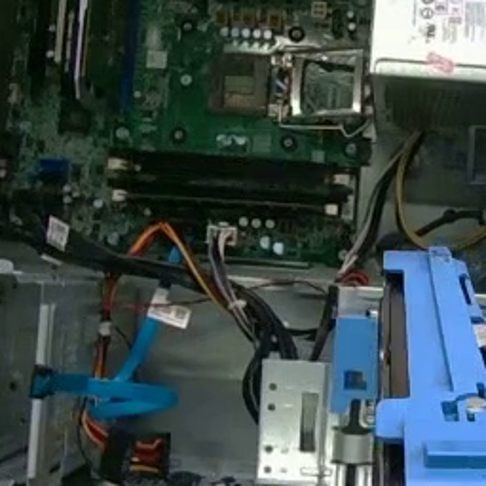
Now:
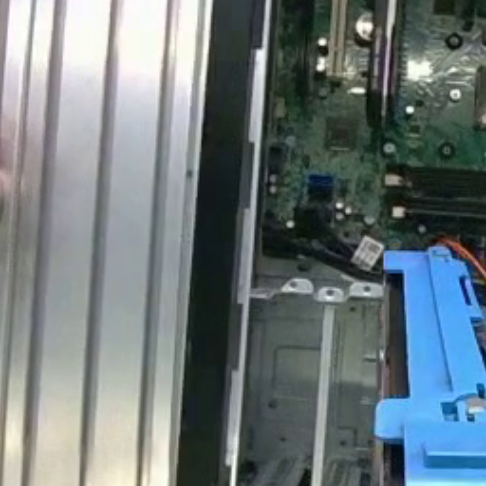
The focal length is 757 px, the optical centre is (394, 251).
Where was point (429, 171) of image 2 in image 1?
[162, 156]
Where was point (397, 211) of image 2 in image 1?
[117, 194]
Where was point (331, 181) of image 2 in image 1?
[64, 165]
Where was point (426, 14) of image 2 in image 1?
[160, 0]
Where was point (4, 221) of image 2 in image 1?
out of view
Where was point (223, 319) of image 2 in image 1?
out of view
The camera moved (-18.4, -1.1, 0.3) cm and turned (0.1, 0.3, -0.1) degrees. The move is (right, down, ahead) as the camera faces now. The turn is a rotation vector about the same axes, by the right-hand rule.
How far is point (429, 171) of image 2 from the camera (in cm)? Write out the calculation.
In image 1: (162, 156)
Lens distortion: small
Corrected for the turn = (162, 156) rotated by (-0.1, -0.3, 0.1) degrees = (158, 157)
Shift in x = 158 − 429 = -271 px
Pixels from centre = 158 − 394 = -236 px
Depth = (focal length × move right − pixels from centre × move ahead) ÷ shift = (757 × (-18.4) − (-236) × 0.3) ÷ (-271) = (-13928.8 − (-70.8)) ÷ (-271) = -13858 ÷ (-271) = 51.1 cm
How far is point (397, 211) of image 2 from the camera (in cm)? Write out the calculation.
In image 1: (117, 194)
Lens distortion: small
Corrected for the turn = (117, 194) rotated by (-0.1, -0.3, 0.1) degrees = (113, 195)
Shift in x = 113 − 397 = -284 px
Pixels from centre = 113 − 394 = -281 px
Depth = (focal length × move right − pixels from centre × move ahead) ÷ shift = (757 × (-18.4) − (-281) × 0.3) ÷ (-284) = (-13928.8 − (-84.3)) ÷ (-284) = -13844.5 ÷ (-284) = 48.7 cm
